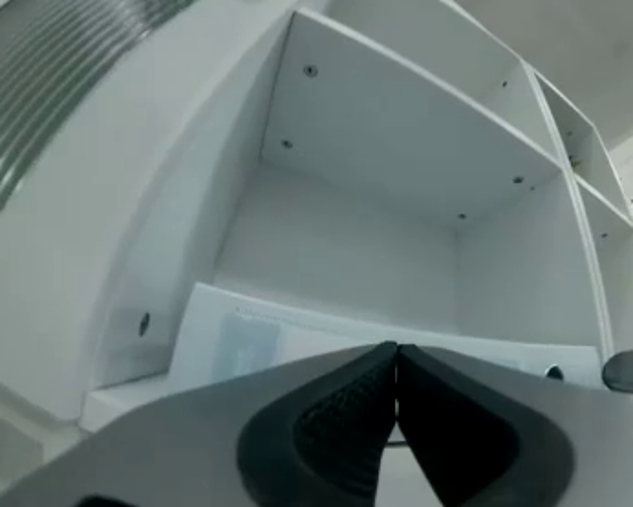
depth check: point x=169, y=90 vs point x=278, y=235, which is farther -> point x=278, y=235
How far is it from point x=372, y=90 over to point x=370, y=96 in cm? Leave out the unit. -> 0.8
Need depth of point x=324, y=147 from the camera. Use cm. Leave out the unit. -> 35.4
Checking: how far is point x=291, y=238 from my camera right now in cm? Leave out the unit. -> 38.7
